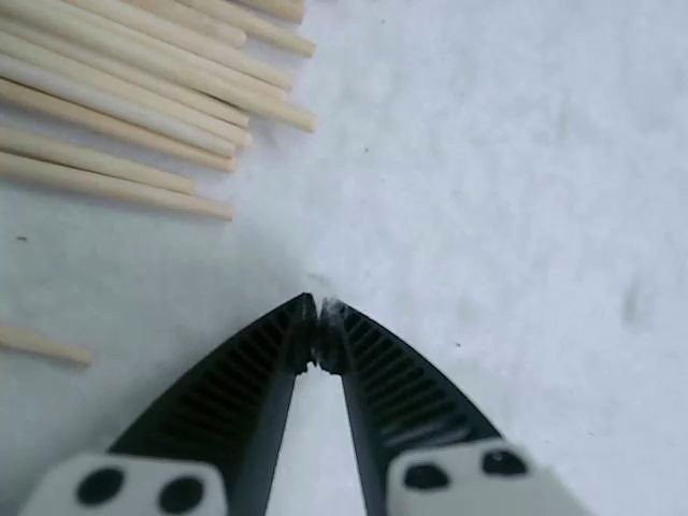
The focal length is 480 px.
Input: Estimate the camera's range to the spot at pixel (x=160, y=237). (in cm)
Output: 14 centimetres
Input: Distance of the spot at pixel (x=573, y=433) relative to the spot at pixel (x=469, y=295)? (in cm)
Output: 6 centimetres
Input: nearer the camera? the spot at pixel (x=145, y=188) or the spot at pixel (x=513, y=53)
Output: The spot at pixel (x=145, y=188)
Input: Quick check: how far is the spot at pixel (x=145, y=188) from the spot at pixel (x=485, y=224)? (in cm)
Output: 10 centimetres
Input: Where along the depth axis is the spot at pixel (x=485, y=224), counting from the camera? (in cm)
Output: 16 centimetres
